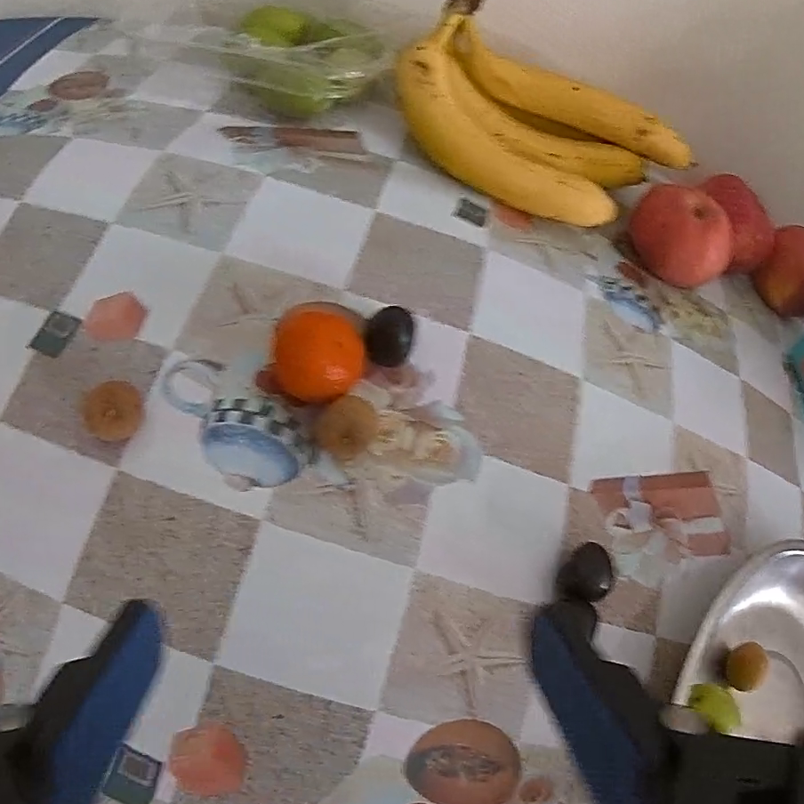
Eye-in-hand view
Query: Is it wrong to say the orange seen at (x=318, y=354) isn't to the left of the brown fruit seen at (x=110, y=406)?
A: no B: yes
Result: A
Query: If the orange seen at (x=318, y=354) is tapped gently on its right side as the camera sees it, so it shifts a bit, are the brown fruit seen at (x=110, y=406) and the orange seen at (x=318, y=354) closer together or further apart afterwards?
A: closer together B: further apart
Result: A
